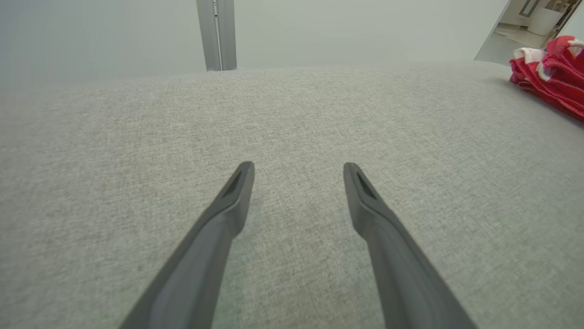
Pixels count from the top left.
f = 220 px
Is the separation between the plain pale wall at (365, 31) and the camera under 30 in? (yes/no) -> yes
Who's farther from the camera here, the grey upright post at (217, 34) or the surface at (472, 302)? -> grey upright post at (217, 34)
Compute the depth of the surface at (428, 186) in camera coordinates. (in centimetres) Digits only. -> 14.1
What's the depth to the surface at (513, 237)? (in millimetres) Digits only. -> 121
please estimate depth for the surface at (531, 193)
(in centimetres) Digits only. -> 14.7
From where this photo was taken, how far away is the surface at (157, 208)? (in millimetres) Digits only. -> 110
